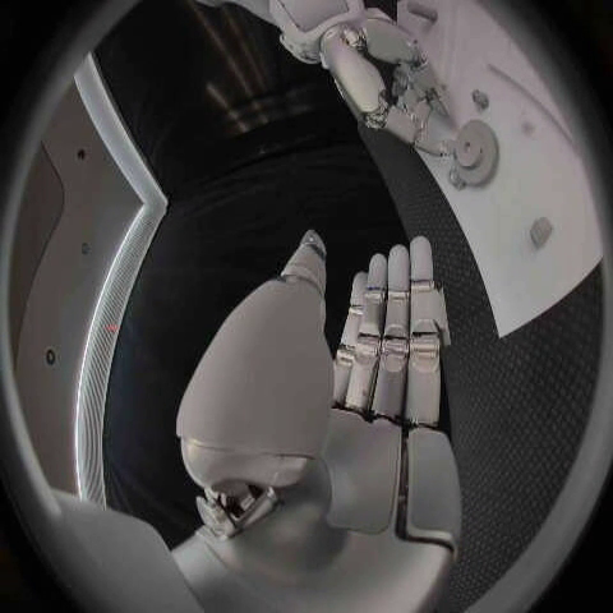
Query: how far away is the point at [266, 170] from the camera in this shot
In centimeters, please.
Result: Close to 124.0cm.
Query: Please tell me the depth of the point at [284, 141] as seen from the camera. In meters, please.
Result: 1.241m from the camera.
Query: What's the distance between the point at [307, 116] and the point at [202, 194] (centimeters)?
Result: Estimated: 104.5cm.
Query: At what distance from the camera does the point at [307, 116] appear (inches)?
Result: Around 42.9in.
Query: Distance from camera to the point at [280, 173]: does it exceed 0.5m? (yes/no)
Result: yes
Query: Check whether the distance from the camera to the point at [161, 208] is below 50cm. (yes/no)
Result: no
